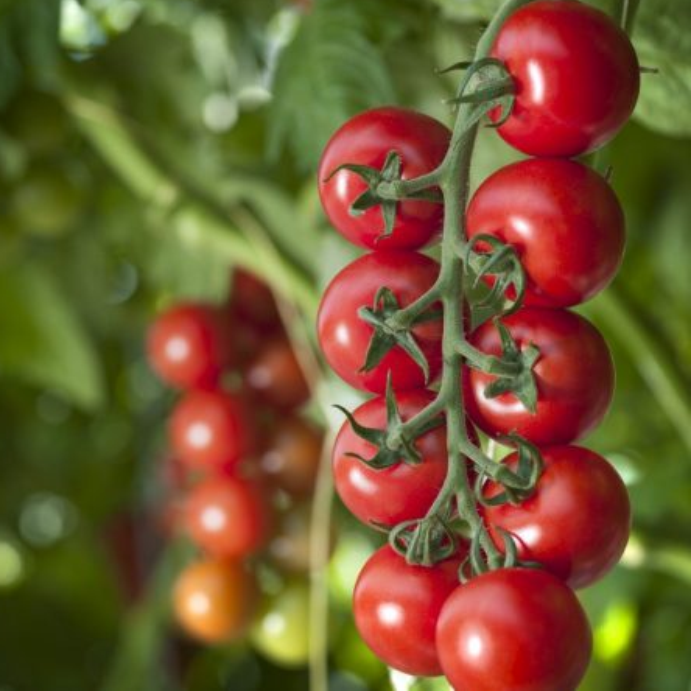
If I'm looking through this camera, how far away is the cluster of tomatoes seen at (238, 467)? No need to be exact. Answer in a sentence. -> The range from the camera to the cluster of tomatoes seen at (238, 467) is 71 cm.
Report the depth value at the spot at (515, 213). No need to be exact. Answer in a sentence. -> Seen from the camera, the spot at (515, 213) lies at a depth of 43 cm.
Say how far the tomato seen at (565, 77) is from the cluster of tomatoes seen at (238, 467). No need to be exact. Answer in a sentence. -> The segment joining the tomato seen at (565, 77) and the cluster of tomatoes seen at (238, 467) has a length of 30 cm.
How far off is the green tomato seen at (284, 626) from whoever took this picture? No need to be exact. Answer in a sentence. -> Along the camera's viewing axis, the green tomato seen at (284, 626) is 69 cm out.
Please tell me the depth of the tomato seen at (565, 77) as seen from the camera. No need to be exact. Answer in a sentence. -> The tomato seen at (565, 77) is at a depth of 43 cm.
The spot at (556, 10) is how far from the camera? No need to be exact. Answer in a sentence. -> The camera's distance to the spot at (556, 10) comes out to 43 cm.
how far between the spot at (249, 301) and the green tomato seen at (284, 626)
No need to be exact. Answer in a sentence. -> The direct distance between the spot at (249, 301) and the green tomato seen at (284, 626) works out to 12 cm.
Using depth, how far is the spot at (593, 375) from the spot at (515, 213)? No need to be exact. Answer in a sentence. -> The actual distance between the spot at (593, 375) and the spot at (515, 213) is close to 4 cm.
